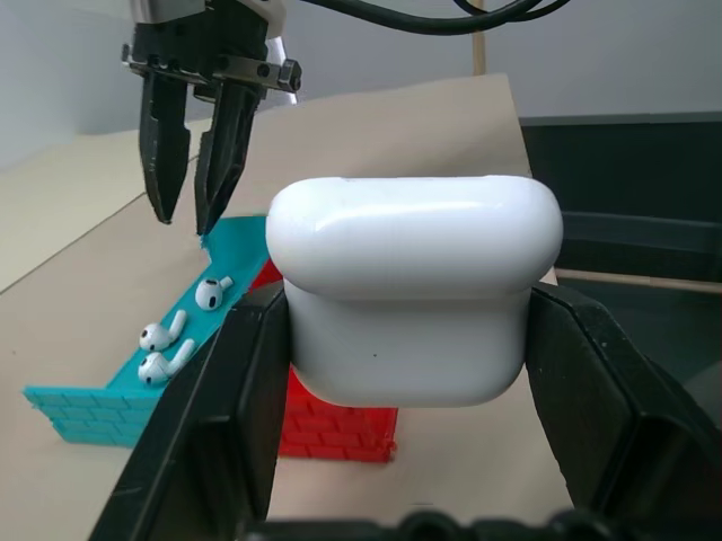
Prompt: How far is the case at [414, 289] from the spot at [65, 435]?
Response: 7.4 inches

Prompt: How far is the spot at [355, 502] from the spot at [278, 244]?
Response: 4.1 inches

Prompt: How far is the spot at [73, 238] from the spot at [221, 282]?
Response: 9.4 inches

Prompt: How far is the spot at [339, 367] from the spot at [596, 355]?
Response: 1.8 inches

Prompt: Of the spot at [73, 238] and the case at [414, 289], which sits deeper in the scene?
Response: the spot at [73, 238]

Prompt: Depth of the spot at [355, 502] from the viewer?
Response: 5.6 inches

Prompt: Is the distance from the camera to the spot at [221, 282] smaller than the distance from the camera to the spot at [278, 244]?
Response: no

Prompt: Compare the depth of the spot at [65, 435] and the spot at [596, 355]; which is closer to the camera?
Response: the spot at [596, 355]

